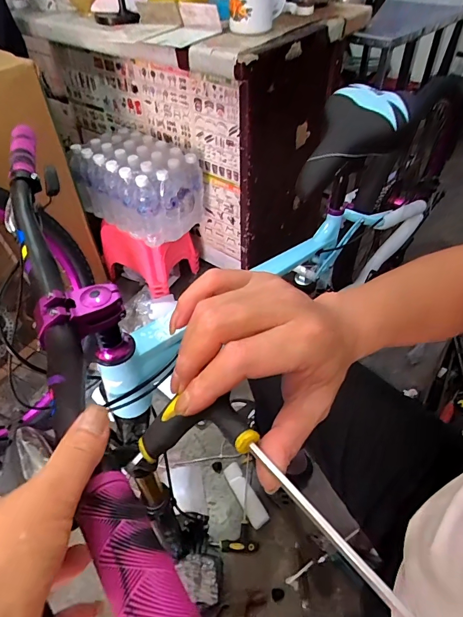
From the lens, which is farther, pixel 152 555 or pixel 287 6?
pixel 287 6

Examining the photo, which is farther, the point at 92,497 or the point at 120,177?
the point at 120,177

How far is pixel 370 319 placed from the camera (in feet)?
1.010

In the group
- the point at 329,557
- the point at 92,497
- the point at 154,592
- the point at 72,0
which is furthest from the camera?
the point at 72,0

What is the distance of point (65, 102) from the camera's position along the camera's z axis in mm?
1408

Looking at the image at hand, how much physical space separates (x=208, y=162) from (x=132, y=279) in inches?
20.74

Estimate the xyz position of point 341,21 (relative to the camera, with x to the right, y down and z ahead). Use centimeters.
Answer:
(29.7, -77.4, 104.5)

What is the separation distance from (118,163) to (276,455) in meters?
1.044

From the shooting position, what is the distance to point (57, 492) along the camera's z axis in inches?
6.89

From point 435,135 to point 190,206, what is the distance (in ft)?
2.631

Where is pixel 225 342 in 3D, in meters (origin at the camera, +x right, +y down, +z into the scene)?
(-0.003, 0.019, 0.222)

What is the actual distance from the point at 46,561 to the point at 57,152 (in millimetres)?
1099

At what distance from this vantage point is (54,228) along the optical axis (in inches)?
38.92

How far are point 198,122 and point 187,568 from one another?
42.69 inches

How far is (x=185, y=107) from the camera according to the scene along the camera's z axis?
1073 millimetres

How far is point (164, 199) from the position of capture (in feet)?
3.582

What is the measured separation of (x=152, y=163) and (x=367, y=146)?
0.607 metres

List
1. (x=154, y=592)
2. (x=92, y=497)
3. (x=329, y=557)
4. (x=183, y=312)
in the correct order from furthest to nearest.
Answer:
(x=329, y=557)
(x=183, y=312)
(x=92, y=497)
(x=154, y=592)

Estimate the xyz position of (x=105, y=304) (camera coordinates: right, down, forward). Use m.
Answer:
(-0.130, -0.004, 0.400)

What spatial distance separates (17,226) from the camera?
0.456 meters

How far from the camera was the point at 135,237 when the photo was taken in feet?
3.909

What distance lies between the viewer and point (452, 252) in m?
0.408

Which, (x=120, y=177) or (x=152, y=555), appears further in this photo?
(x=120, y=177)
